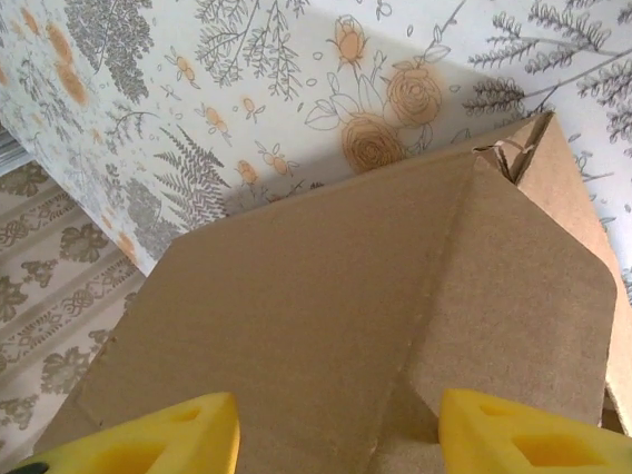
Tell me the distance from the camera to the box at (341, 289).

13.5 cm

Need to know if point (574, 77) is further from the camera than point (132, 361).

No

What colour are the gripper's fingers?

The gripper's fingers are yellow.

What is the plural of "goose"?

Geese

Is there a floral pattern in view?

Yes, the fabric has flowers and leaves on it.

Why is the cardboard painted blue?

It isn't blue; it's plain brown.

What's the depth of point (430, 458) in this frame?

9.4 cm

